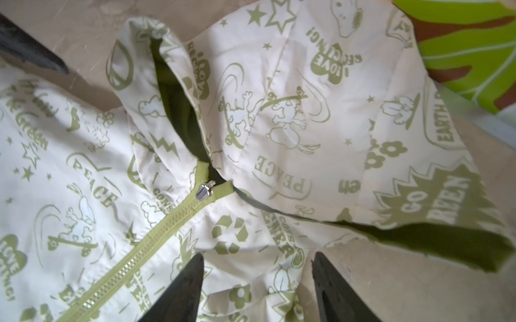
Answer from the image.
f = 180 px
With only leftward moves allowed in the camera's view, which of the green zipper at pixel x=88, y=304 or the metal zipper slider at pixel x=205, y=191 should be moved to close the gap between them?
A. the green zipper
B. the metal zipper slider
B

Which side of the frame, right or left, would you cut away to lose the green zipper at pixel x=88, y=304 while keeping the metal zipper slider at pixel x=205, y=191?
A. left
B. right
A

